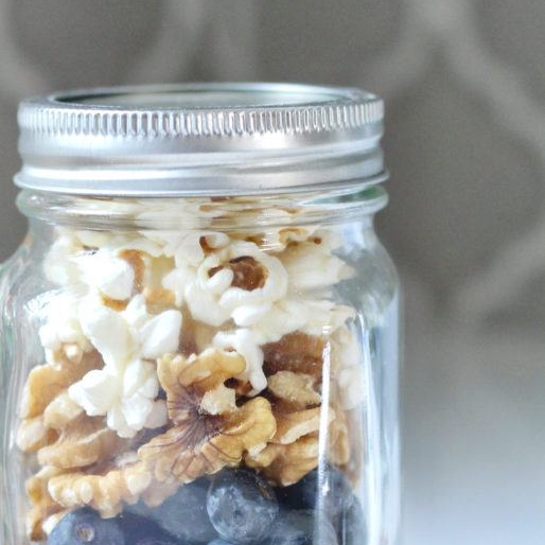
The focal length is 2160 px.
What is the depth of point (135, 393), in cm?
40.9
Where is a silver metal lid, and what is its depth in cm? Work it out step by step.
Position in the image: (200, 139)
Opposite edges: (21, 142), (380, 136)
Apparent size = √((380 - 21)² + (142 - 136)²) = 359 px
Physical size ≈ 6.9 cm
Distance = focal length · physical size / apparent size = 2160 · 6.9 / 359 = 41.5 cm
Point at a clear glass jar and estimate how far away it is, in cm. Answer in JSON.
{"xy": [183, 444], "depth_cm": 41.1}
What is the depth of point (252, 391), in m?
0.412
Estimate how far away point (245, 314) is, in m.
0.408
